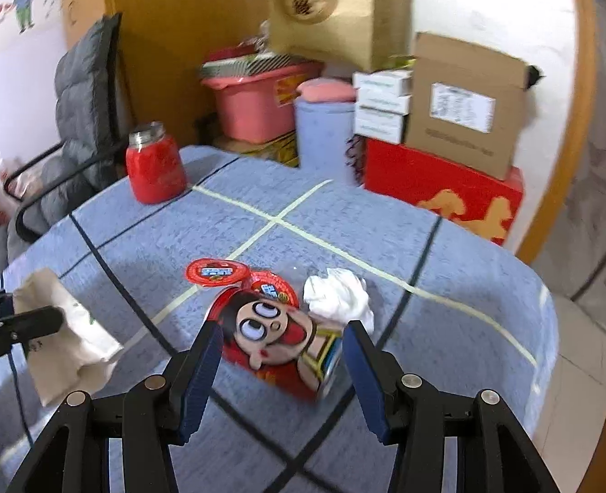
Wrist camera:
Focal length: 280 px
Measured from the camera, the farther of point x=208, y=98 and point x=262, y=280 is point x=208, y=98.
The distance from the camera to point x=250, y=457 is 13 cm.
Weighing point x=88, y=236 against point x=322, y=335 for camera distance, the nearer is point x=322, y=335.
Relative to the camera, point x=449, y=272 sits at a depth of 24 cm.
Point x=358, y=463 appears at a camera distance of 13 cm.
